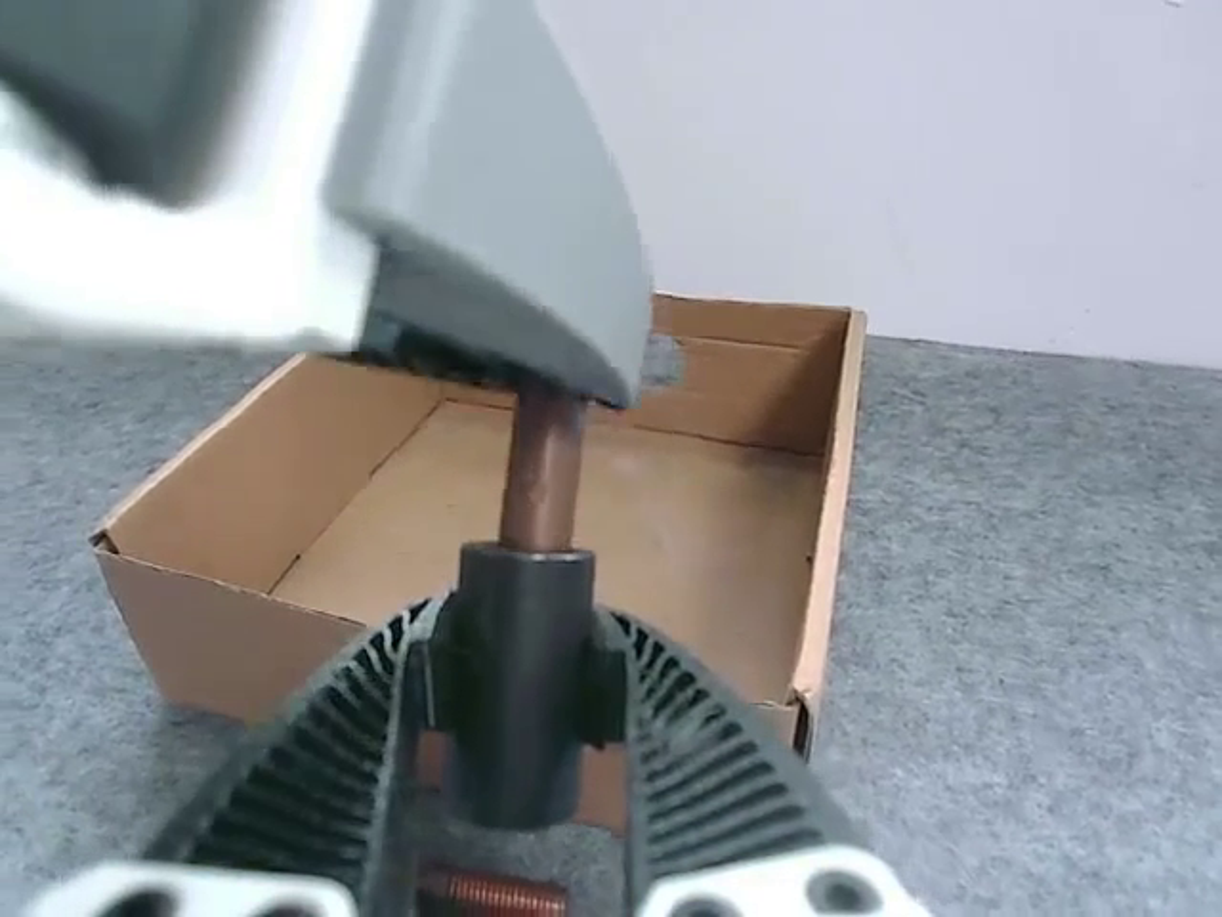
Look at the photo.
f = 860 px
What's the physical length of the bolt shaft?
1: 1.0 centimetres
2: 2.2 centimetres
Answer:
2
